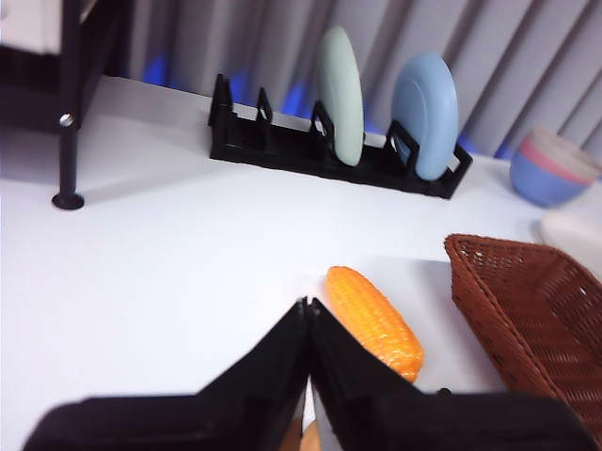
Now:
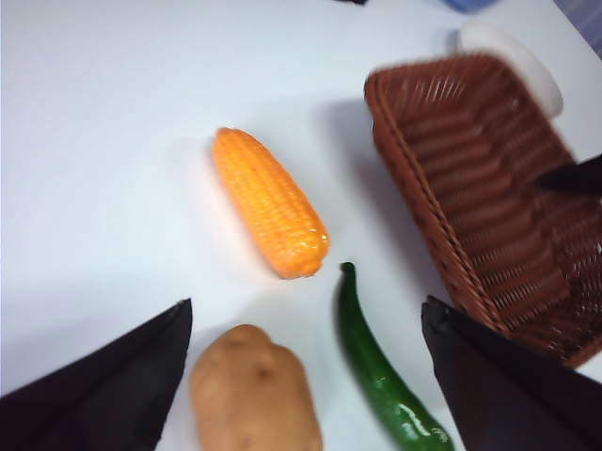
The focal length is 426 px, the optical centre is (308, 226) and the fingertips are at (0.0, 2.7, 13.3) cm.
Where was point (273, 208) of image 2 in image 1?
[373, 320]
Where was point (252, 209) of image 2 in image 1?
[355, 321]
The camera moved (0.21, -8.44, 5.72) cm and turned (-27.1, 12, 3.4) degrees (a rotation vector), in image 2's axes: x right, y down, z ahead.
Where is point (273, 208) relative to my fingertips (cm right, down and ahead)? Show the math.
Match in image 1: (373, 320)
Lens distortion: small
Corrected for the turn = (373, 320) rotated by (27.1, -12, -3.4) degrees = (281, 113)
Parallax in y = 113 - 208 = -95 px
Pixels from centre = 113 - 226 = -113 px
Depth = (focal length * move down - pixels from centre * move ahead) / parallax = (426 * (-8.44) - (-113) * 5.72) / (-95) = (-3595.44 - (-646.36)) / (-95) = -2949.08 / (-95) = 31.0 cm
Right of the camera = (x - centre x) * depth / focal length = (273 - 308) * 31.0 / 426 = -2.5 cm
Down from the camera = (y - centre y) * depth / focal length = (208 - 226) * 31.0 / 426 = -1.3 cm
Offset = (right, down, depth) - fingertips = (-2.5, -1.3, 31.0) - (0.0, 2.7, 13.3) = (-2.5, -4.0, 17.7) cm
Would closing now pinch that exact spot? no
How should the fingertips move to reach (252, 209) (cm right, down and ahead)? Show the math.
Match in image 1: (355, 321)
Lens distortion: small
Corrected for the turn = (355, 321) rotated by (27.1, -12, -3.4) degrees = (263, 115)
Parallax in y = 115 - 209 = -94 px
Pixels from centre = 115 - 226 = -111 px
Depth = (focal length * move down - pixels from centre * move ahead) / parallax = (426 * (-8.44) - (-111) * 5.72) / (-94) = (-3595.44 - (-634.92)) / (-94) = -2960.52 / (-94) = 31.5 cm
Right of the camera = (x - centre x) * depth / focal length = (252 - 308) * 31.5 / 426 = -4.1 cm
Down from the camera = (y - centre y) * depth / focal length = (209 - 226) * 31.5 / 426 = -1.3 cm
Offset = (right, down, depth) - fingertips = (-4.1, -1.3, 31.5) - (0.0, 2.7, 13.3) = (-4.1, -4.0, 18.2) cm
Would closing now pinch that exact spot? no
